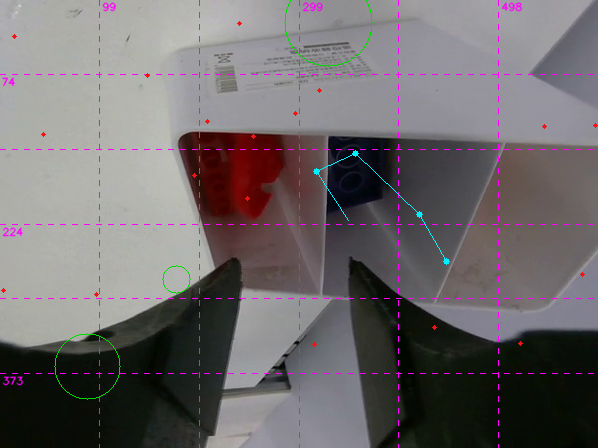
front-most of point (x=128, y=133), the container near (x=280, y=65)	The container near (x=280, y=65).
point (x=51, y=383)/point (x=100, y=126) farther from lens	Point (x=100, y=126).
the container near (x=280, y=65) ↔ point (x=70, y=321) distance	9.6 inches.
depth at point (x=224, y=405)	17.8 inches.
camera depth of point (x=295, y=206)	7.2 inches.
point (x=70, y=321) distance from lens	10.6 inches.
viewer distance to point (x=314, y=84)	5.5 inches.
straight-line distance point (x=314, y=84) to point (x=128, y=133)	4.2 inches.
